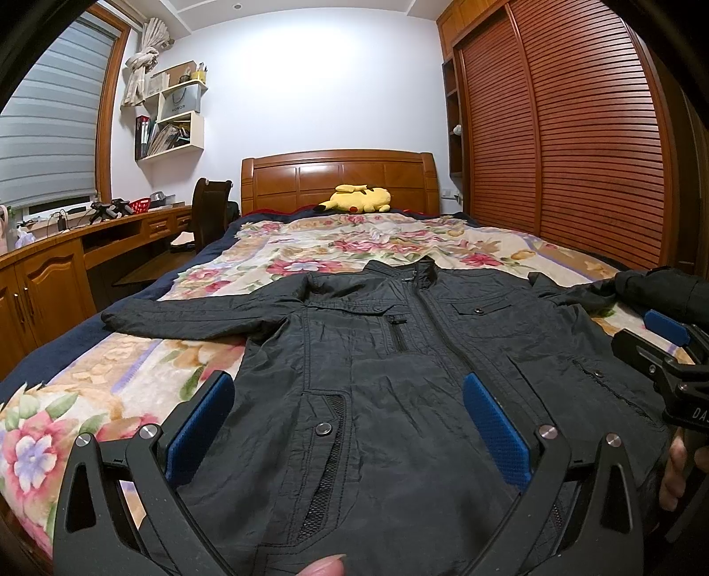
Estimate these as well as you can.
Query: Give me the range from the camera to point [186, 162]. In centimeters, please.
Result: Around 154.4 cm.
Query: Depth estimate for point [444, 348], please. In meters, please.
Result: Looks like 0.312 m.
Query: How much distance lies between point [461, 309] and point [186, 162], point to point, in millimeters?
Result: Close to 2017 mm.
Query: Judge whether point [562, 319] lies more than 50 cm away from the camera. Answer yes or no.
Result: No
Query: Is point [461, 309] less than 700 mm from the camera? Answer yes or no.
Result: Yes
